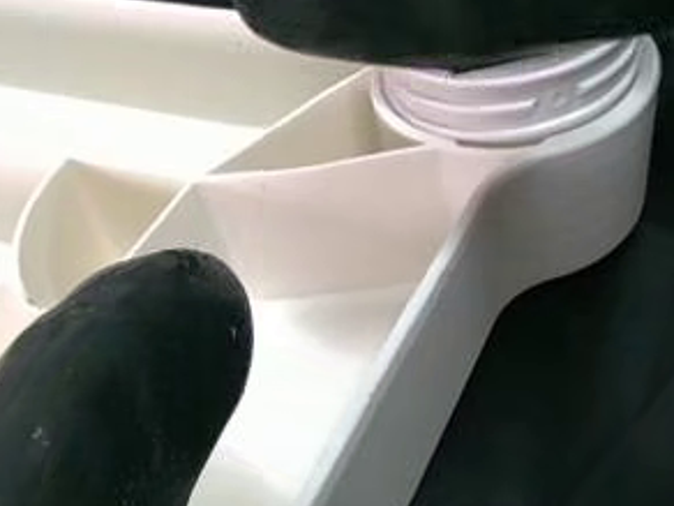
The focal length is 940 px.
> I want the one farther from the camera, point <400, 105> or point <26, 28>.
point <26, 28>
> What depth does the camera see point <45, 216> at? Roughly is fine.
7 in
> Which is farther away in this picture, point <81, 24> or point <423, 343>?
point <81, 24>
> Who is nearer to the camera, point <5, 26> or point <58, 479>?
point <58, 479>
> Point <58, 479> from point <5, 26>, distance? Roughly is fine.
8 in
